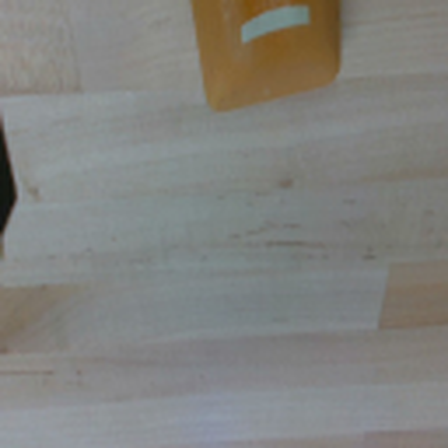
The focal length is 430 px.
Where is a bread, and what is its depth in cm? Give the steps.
Location: (267, 47)
Edges: (201, 56), (337, 56)
Span in the image = 337 - 201 = 136 px
Real span ~ 4.4 cm
Depth = focal length * real span / span in the image = 430 * 4.4 / 136 = 13.9 cm
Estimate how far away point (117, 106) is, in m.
0.167
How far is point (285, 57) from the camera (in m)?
0.136
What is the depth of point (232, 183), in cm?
18.5
